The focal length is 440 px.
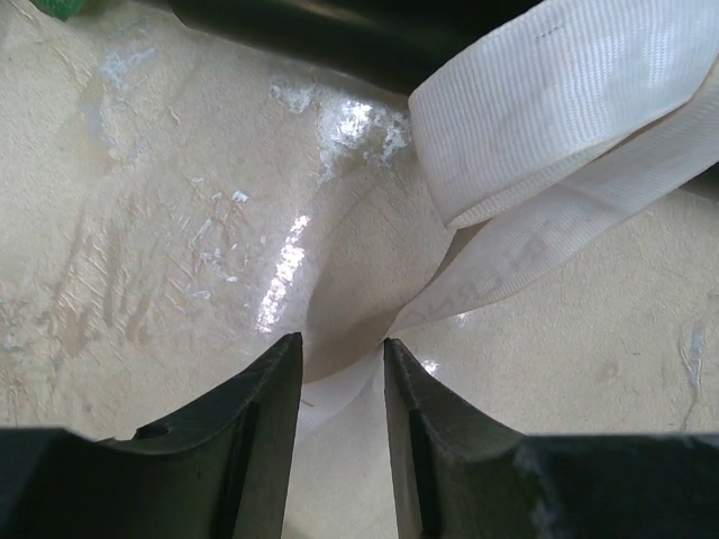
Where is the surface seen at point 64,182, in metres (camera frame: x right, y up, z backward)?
(-0.108, 0.032, -0.155)

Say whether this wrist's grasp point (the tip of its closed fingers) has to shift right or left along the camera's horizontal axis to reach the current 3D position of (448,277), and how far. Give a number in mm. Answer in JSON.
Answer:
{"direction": "right", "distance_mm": 37}

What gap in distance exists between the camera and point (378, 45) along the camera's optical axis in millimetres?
113

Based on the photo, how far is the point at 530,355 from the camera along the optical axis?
0.16 m

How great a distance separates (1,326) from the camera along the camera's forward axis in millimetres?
171

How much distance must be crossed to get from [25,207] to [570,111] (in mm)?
181

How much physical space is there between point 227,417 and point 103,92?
0.13 m

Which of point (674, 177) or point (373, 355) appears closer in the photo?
point (674, 177)

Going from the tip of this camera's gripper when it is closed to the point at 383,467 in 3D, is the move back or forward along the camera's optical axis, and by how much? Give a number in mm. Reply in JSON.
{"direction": "forward", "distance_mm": 30}

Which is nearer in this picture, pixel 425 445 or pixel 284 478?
pixel 425 445

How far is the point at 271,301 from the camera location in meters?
0.16

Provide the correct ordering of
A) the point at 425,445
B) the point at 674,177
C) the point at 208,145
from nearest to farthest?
the point at 425,445, the point at 674,177, the point at 208,145

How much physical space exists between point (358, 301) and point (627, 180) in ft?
0.30

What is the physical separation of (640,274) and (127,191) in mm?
184

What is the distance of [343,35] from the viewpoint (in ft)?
0.37

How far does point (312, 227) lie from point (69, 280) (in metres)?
0.10

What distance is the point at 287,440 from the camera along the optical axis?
11.5 cm

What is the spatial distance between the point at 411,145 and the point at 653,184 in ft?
0.23

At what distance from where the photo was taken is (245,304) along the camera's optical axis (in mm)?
163

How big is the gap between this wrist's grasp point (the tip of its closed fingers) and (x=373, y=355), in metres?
0.02

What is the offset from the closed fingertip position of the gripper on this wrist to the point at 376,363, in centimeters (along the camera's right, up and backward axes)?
(1.2, -1.0, -1.8)

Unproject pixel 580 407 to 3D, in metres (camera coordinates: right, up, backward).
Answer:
(0.082, -0.051, -0.167)

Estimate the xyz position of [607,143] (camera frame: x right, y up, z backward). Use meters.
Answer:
(0.038, 0.020, -0.068)

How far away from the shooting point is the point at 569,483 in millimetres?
31

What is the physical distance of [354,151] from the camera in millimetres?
147

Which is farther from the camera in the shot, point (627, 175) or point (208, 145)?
point (208, 145)

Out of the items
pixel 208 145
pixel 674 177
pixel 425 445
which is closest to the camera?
pixel 425 445
